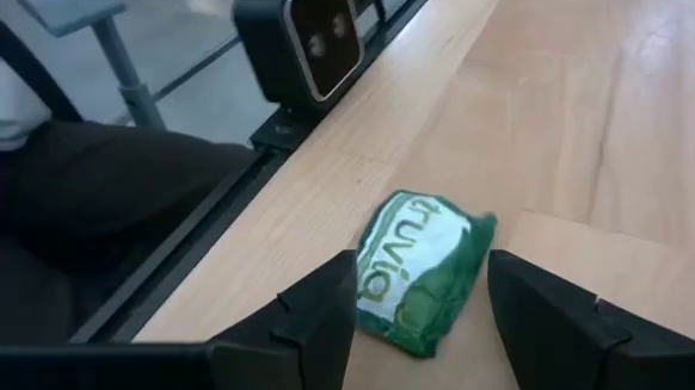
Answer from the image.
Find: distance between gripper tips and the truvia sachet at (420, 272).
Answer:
about 0.006 m
